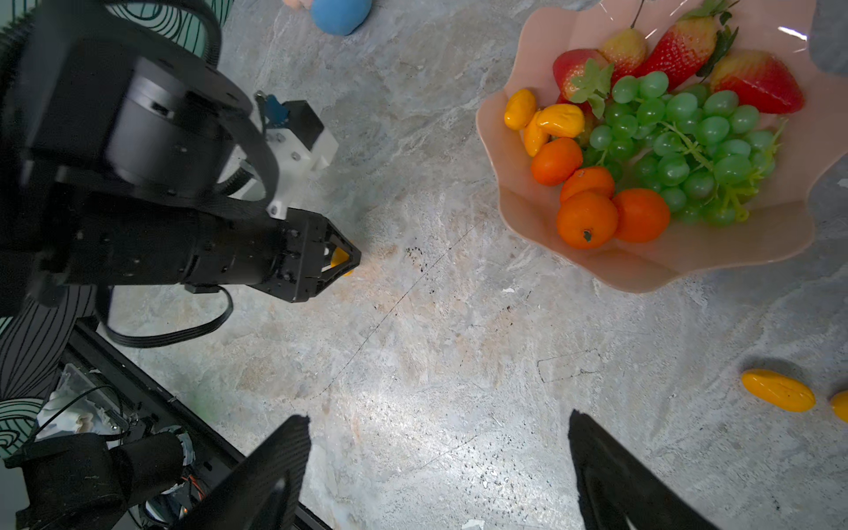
- From the wrist camera view, how far is the salmon-pink fruit bowl at (x=643, y=275) from the fingertips in centimetres?
- Roughly 20 cm.
